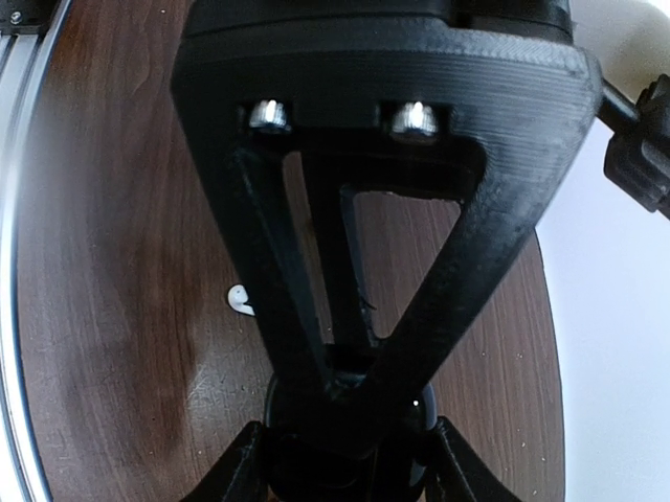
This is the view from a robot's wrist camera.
From the lens, the spot at x=596, y=279 is about 49.8 centimeters away.
Between the spot at x=197, y=254 and the spot at x=590, y=214, the lens is nearest to the spot at x=197, y=254.
In the depth comparison of the spot at x=141, y=418 and the spot at x=628, y=327, the closer one is the spot at x=141, y=418.
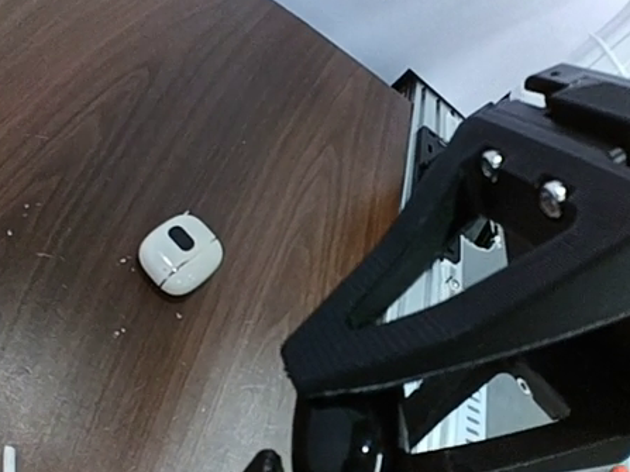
From the lens, the spot at x=479, y=200 is about 11.0 centimeters away.
Between the spot at x=291, y=316 and the spot at x=513, y=307, the lens is nearest to the spot at x=513, y=307.
In the depth comparison of the spot at x=282, y=372 and the spot at x=68, y=289, the closer one is the spot at x=68, y=289.
